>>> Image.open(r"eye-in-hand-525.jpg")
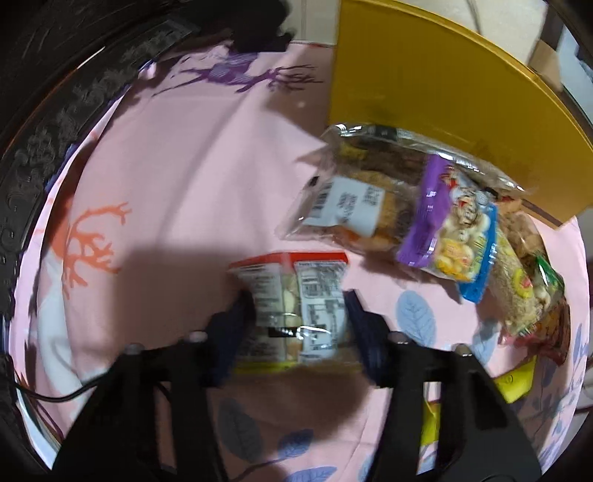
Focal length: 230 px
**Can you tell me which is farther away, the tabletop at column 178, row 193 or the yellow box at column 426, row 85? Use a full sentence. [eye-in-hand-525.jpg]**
Given the tabletop at column 178, row 193 and the yellow box at column 426, row 85, the farther one from the lens is the tabletop.

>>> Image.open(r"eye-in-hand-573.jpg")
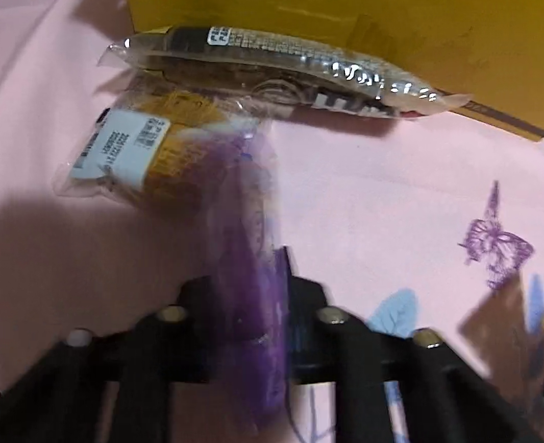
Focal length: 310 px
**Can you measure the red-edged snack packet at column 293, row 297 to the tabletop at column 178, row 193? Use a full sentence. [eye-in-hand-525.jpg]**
A straight line from the red-edged snack packet at column 293, row 297 to the tabletop at column 178, row 193 would be 11.9 cm long.

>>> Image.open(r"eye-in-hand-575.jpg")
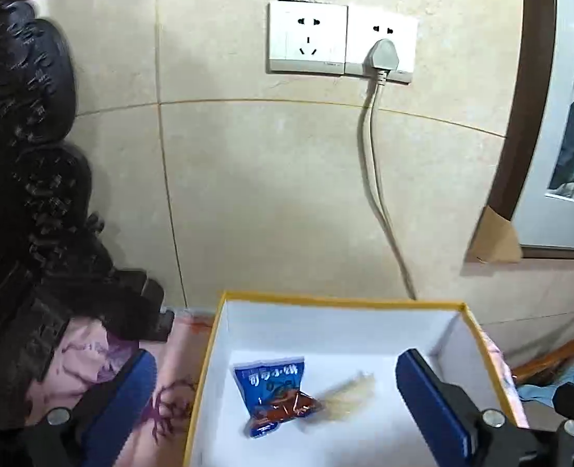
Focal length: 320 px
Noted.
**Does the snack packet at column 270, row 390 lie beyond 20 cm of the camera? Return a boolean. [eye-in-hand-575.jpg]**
true

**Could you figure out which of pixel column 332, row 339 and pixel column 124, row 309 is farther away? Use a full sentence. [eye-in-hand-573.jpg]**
Of the two, pixel column 332, row 339 and pixel column 124, row 309, the farther is pixel column 124, row 309.

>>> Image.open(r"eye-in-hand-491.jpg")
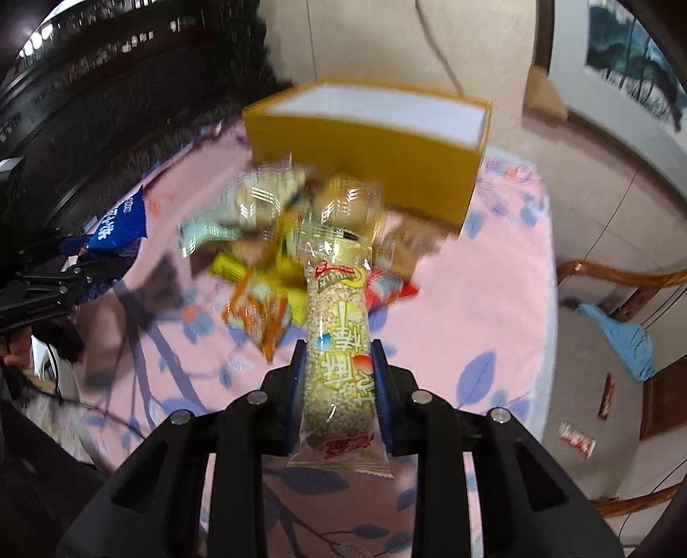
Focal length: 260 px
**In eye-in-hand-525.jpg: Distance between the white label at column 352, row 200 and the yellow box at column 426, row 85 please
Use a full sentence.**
Between the white label at column 352, row 200 and the yellow box at column 426, row 85, the distance is 9.1 cm.

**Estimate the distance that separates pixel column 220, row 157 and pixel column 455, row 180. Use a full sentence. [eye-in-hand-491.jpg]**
Measured in 3D, the distance from pixel column 220, row 157 to pixel column 455, row 180 is 47.1 cm.

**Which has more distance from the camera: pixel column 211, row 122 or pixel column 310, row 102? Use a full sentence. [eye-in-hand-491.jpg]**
Of the two, pixel column 310, row 102 and pixel column 211, row 122, the farther is pixel column 211, row 122.

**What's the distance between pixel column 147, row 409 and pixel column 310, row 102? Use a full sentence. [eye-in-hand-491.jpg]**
distance from pixel column 147, row 409 to pixel column 310, row 102 is roughly 53.5 cm

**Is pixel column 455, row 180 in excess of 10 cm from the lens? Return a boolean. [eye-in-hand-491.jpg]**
true

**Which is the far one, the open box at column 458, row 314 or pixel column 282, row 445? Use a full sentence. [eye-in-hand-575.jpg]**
Of the open box at column 458, row 314 and pixel column 282, row 445, the one farther from the camera is the open box at column 458, row 314.

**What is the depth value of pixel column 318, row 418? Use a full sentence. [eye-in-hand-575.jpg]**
The camera is separated from pixel column 318, row 418 by 34.5 cm.

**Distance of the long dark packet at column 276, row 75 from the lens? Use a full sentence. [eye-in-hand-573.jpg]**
From the lens, the long dark packet at column 276, row 75 is about 12.4 cm away.

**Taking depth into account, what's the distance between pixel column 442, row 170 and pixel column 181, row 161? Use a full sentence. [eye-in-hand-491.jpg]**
The straight-line distance between pixel column 442, row 170 and pixel column 181, row 161 is 54.0 cm.

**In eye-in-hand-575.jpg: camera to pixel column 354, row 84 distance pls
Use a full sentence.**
Along the camera's viewing axis, pixel column 354, row 84 is 34.5 cm out.

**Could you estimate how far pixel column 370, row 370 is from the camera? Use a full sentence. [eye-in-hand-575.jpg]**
Pixel column 370, row 370 is at a depth of 41.5 cm.

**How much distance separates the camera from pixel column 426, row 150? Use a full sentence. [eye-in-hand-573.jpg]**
The photo places pixel column 426, row 150 at a depth of 16.8 cm.

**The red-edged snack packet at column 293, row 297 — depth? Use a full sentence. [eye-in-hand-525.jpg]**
The distance between the camera and the red-edged snack packet at column 293, row 297 comes out to 10.2 cm.

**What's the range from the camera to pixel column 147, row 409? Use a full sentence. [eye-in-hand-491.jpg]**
Pixel column 147, row 409 sits 19.3 cm from the camera.

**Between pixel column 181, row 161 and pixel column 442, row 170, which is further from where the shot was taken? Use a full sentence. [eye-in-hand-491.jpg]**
Of pixel column 442, row 170 and pixel column 181, row 161, the more distant from the viewpoint is pixel column 181, row 161.

